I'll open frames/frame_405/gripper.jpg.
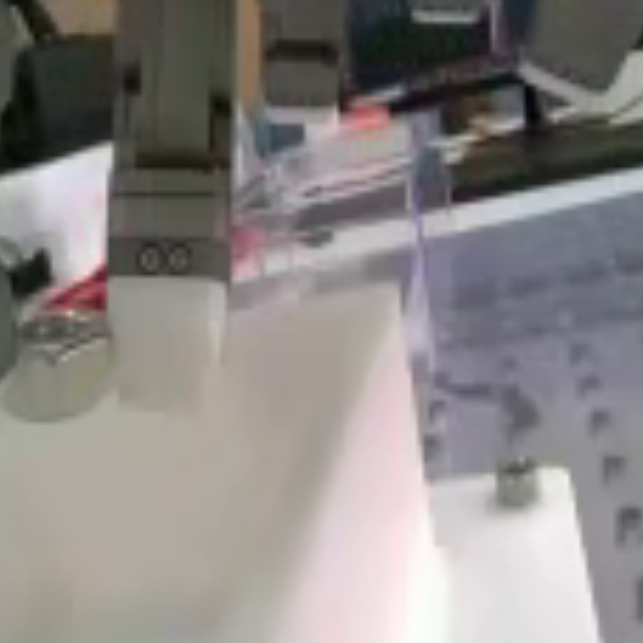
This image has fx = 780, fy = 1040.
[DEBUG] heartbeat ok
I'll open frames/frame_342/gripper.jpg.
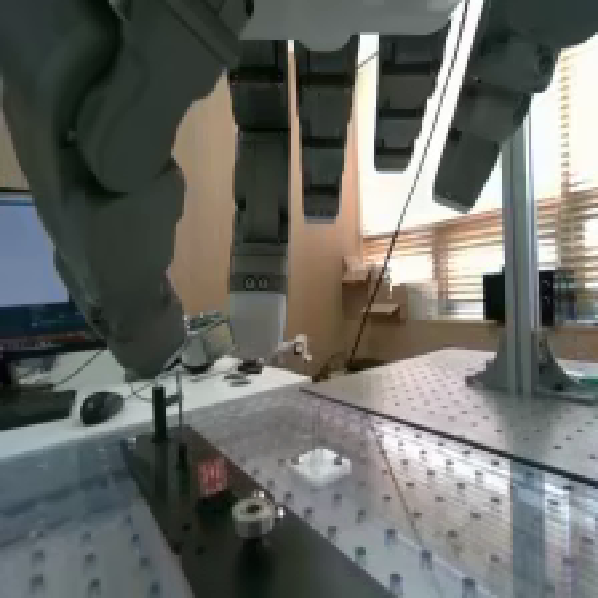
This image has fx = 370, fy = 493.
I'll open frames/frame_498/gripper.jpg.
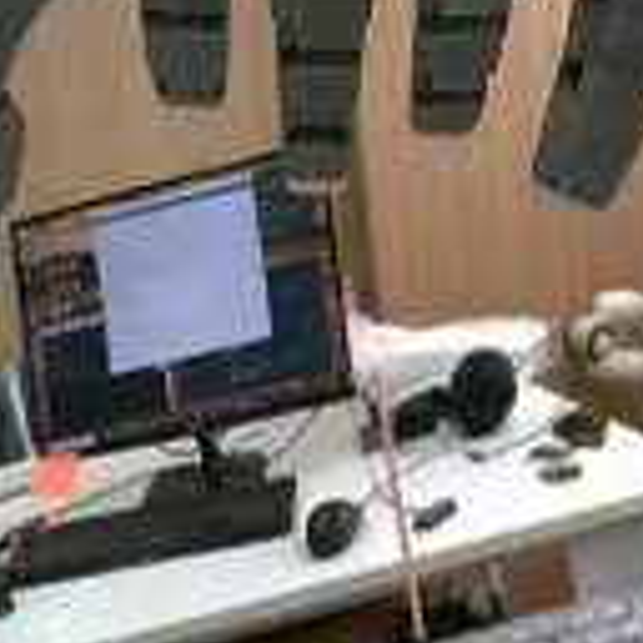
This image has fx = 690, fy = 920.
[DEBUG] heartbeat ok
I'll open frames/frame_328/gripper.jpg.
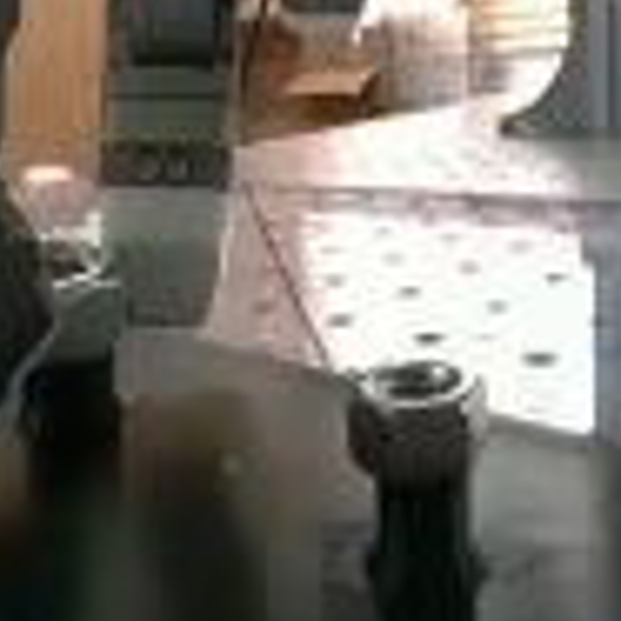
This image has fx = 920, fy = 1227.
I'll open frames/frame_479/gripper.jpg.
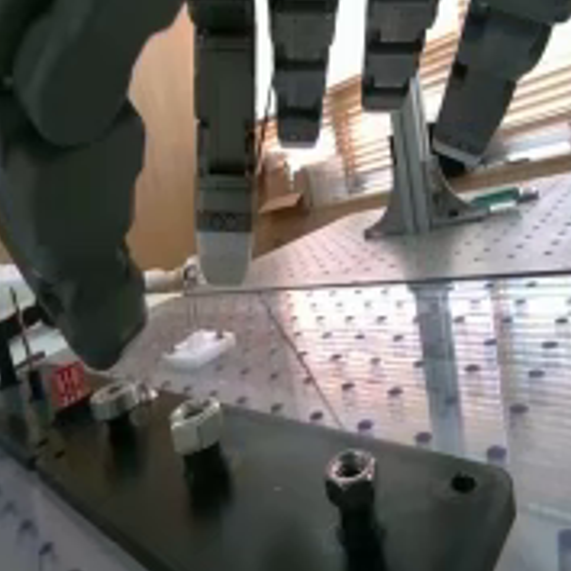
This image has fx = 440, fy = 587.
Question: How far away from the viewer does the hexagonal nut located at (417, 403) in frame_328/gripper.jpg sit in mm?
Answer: approx. 88mm

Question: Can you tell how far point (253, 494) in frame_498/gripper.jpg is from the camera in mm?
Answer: approx. 1036mm

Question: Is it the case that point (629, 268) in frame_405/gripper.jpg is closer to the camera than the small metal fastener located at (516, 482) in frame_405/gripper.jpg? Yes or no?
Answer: no

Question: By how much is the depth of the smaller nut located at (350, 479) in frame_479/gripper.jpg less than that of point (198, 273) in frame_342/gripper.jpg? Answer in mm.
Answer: 2644mm

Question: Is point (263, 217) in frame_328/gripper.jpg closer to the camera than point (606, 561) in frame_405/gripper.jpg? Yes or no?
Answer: no

